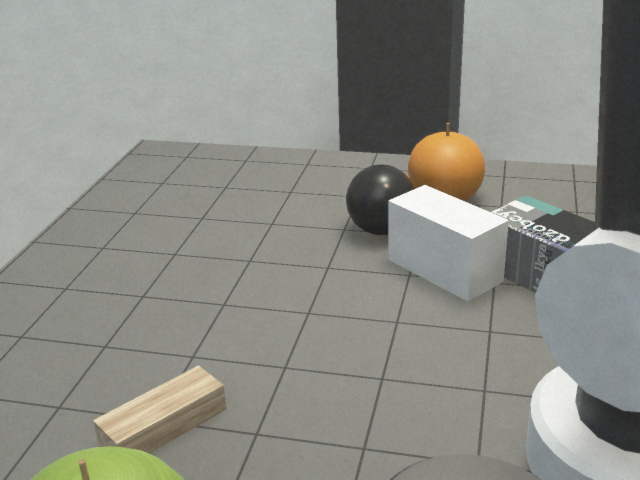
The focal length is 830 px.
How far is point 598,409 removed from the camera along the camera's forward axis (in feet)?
1.227

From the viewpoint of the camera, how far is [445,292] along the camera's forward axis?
0.555 metres

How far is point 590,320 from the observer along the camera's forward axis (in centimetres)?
34.2

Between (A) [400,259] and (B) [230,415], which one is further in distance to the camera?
(A) [400,259]

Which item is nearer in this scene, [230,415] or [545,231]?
[230,415]

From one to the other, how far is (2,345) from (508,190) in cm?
40.6

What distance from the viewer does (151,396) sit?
444mm

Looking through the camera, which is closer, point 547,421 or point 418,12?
point 547,421

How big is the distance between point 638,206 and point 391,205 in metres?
0.261

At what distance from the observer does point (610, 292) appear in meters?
0.330

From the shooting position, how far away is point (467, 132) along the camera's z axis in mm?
2647

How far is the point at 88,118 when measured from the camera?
2.885 meters

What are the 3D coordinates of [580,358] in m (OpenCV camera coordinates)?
(0.111, 0.051, 0.354)

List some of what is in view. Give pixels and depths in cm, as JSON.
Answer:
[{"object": "ball", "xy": [375, 196], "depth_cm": 59.5}]

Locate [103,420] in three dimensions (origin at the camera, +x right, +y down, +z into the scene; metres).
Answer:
(-0.112, 0.093, 0.429)

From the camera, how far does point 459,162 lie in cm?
63.2

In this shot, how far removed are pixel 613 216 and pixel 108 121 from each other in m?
2.686

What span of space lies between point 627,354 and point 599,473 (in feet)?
0.202
